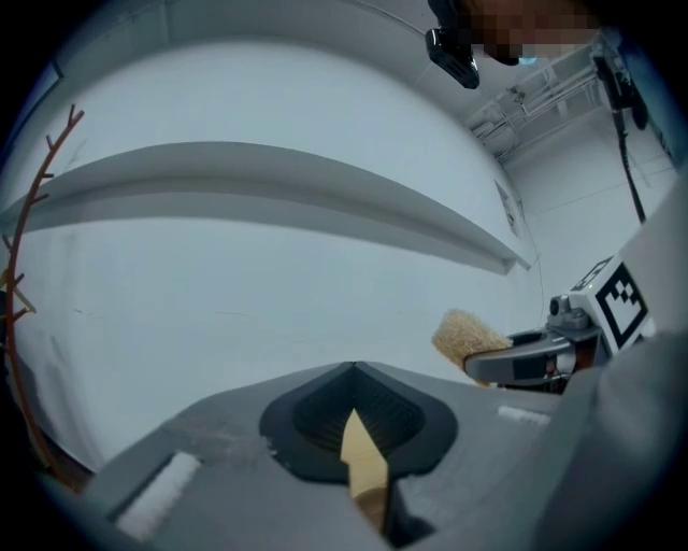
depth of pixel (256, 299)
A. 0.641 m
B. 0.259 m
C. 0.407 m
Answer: C. 0.407 m
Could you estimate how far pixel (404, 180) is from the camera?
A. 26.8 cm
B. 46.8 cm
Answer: B. 46.8 cm
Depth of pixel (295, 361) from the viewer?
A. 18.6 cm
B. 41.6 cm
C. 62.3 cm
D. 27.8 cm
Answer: B. 41.6 cm
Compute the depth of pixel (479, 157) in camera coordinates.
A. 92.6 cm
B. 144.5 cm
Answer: A. 92.6 cm
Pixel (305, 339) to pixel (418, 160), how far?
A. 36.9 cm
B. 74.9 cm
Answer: B. 74.9 cm
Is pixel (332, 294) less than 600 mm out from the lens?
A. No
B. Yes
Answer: B. Yes
